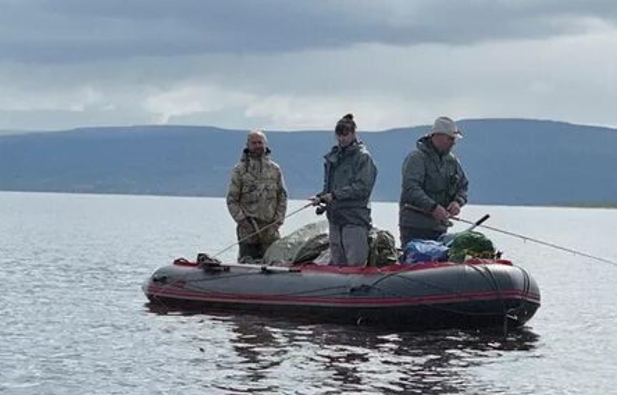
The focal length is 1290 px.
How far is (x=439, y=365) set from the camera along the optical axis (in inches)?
746

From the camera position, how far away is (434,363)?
62.6 ft

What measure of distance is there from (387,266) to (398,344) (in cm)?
213

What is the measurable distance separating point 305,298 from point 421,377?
245 inches

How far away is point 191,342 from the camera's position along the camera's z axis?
21391mm

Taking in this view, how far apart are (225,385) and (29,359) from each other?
4.10 m

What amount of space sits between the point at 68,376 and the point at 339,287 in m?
6.69

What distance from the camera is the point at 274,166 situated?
2592 centimetres

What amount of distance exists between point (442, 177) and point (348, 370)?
17.9 feet

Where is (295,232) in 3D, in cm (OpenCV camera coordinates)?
(-27, 72, 2624)

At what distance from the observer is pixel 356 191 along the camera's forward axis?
73.6 ft

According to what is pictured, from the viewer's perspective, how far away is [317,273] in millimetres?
23673

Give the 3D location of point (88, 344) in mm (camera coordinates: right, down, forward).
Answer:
(-3633, 2422, 21505)

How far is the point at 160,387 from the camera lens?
16617 millimetres

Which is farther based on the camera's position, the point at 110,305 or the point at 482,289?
the point at 110,305

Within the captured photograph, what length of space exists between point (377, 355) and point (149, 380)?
419 centimetres

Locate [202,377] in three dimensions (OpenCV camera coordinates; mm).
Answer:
(-1427, 2422, 17440)

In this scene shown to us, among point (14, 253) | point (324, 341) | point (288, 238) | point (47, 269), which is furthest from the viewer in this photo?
point (14, 253)

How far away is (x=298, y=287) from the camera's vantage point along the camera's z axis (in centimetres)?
2376

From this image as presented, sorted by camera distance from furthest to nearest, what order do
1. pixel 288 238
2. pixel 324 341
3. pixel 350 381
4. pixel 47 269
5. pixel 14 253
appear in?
pixel 14 253 → pixel 47 269 → pixel 288 238 → pixel 324 341 → pixel 350 381

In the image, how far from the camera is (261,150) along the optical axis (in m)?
25.6

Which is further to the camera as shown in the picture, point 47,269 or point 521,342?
point 47,269

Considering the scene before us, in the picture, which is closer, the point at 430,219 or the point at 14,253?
the point at 430,219
